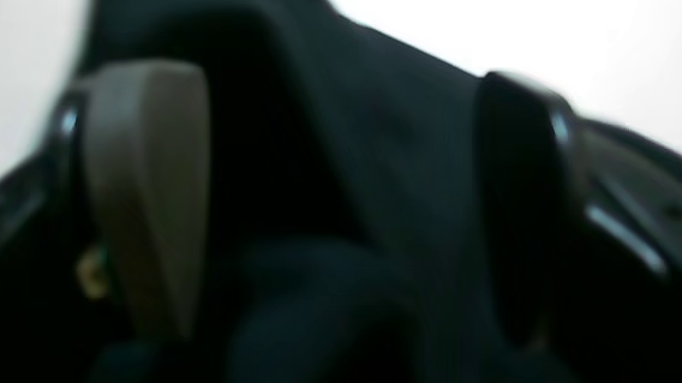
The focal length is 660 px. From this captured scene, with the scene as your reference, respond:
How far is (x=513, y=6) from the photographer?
24.5 centimetres

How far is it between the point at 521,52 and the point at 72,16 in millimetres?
184

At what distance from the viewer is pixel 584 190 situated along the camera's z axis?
0.080 m

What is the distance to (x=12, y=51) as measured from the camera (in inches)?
10.76

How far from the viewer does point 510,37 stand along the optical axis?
24.2 cm

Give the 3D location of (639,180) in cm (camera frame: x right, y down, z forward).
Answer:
(3.6, -0.1, 8.0)

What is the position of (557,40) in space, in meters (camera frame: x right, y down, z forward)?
(0.079, -0.056, 0.239)

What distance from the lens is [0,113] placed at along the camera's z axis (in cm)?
26.6

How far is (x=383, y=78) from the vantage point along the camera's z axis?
237mm

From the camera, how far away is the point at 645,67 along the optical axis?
0.757ft

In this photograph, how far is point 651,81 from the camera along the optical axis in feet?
0.752

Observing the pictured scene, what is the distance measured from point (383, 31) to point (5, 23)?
6.42 inches

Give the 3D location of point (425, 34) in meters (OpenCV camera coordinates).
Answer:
(0.032, -0.060, 0.247)

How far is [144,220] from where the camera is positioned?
8.6 cm
